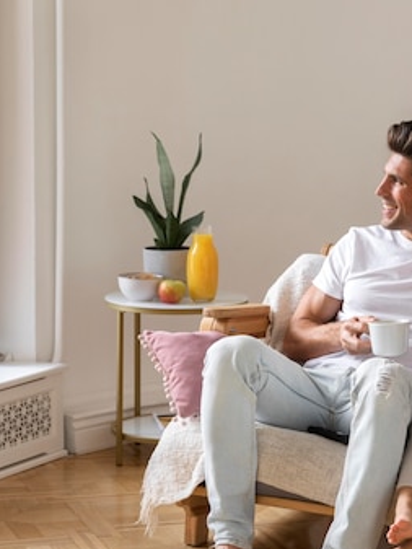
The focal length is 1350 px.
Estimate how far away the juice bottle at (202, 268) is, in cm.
414.8
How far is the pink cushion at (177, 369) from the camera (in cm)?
353.1
